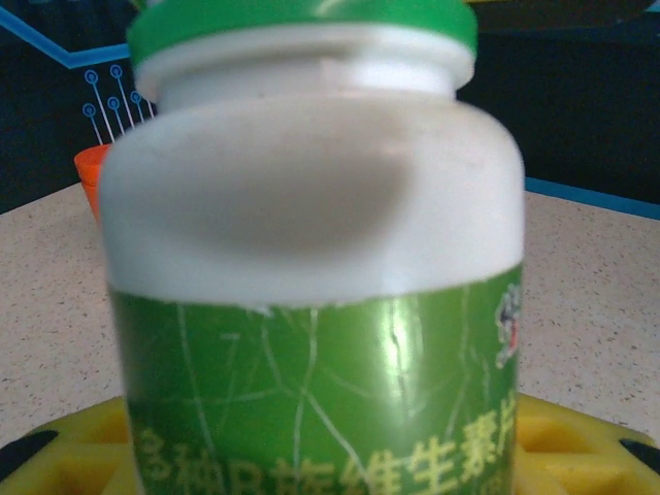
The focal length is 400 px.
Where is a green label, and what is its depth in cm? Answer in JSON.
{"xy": [376, 396], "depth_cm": 4.6}
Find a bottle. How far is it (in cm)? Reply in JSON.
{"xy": [312, 213], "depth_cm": 4.5}
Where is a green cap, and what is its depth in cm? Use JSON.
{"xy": [166, 25], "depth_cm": 4.8}
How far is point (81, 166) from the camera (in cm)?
33.7
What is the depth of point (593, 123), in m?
0.489
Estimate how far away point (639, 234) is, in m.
0.427
